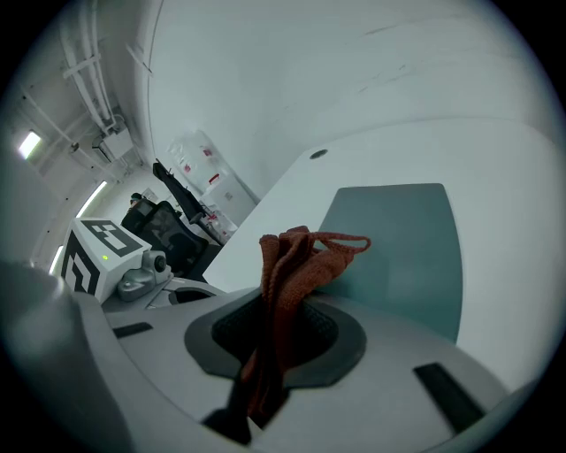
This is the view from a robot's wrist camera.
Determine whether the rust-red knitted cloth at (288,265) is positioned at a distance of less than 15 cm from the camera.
Yes.
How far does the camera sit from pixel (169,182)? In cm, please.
161.1 cm.
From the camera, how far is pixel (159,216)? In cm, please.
90.7 cm.
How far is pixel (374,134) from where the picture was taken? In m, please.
0.325 m.
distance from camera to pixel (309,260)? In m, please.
0.093 m.
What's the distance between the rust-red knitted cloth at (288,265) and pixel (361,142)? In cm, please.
42.8 cm.
